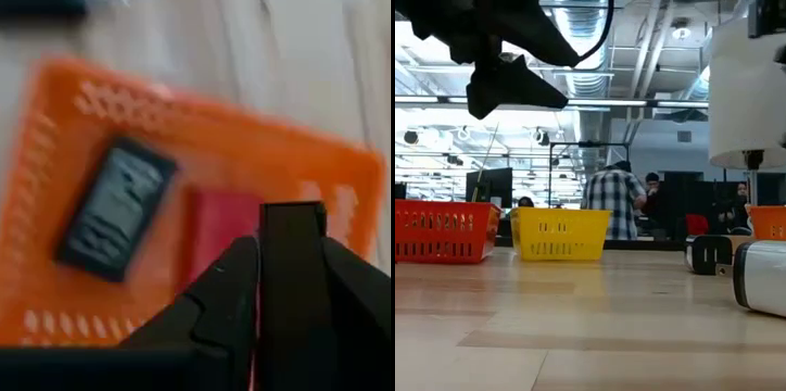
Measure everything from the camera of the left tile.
Operator: How wide is the black block at (x=116, y=217), so I know how far to open the claw? (Unit: m) Answer in a sentence.
Robot: The real-world width of the black block at (x=116, y=217) is close to 0.032 metres.
Operator: Looking at this picture, how long is the black block at (x=116, y=217)? (Unit: m) Answer in a sentence.
Robot: The estimated length of the black block at (x=116, y=217) is 0.059 metres.
Operator: How far away from the viewer does the black block at (x=116, y=217) sit? (Unit: m) Answer in a sentence.
Robot: Relative to the camera, the black block at (x=116, y=217) sits at a depth of 0.202 metres.
Operator: Could you work out the distance between the black block at (x=116, y=217) and the red block at (x=212, y=235)? (Unit: m) Answer in a sentence.
Robot: Taking depth into account, the black block at (x=116, y=217) and the red block at (x=212, y=235) are 0.046 metres apart.
